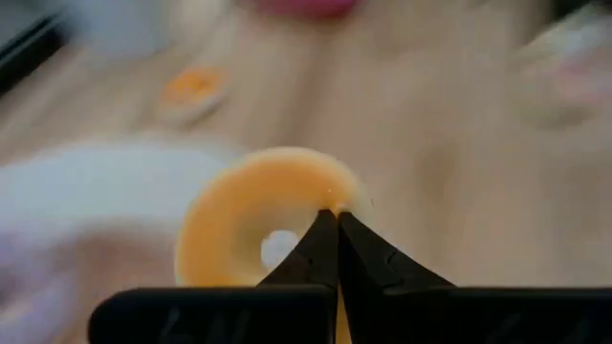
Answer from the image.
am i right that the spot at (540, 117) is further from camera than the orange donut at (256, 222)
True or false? True
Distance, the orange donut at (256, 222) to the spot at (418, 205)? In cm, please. About 16.5 centimeters
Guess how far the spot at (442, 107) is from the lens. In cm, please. About 31.4 centimeters
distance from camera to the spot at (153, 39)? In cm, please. About 31.2 centimeters
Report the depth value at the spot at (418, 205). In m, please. About 0.252 meters
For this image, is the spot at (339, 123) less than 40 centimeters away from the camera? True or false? True
